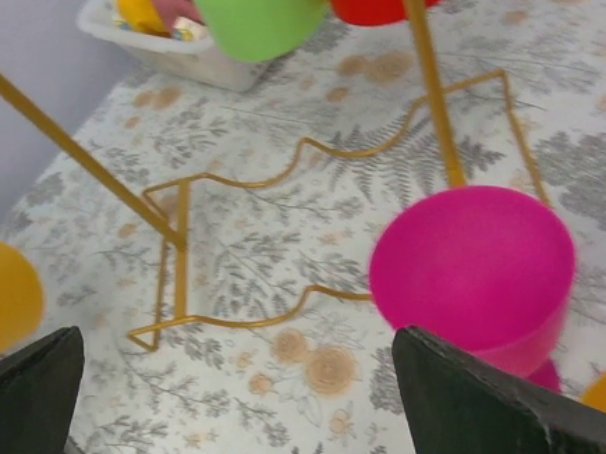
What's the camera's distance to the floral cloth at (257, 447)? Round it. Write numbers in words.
forty-one centimetres
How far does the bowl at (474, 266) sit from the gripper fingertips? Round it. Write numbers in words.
nineteen centimetres
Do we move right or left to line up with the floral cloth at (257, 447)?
right
